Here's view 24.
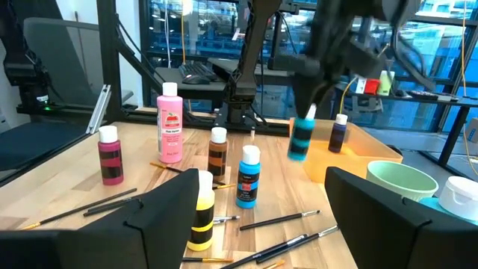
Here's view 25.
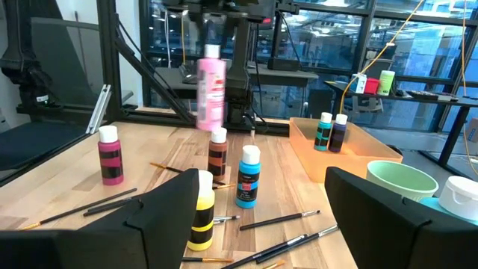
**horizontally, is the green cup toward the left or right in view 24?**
right

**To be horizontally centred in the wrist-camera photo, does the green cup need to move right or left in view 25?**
left

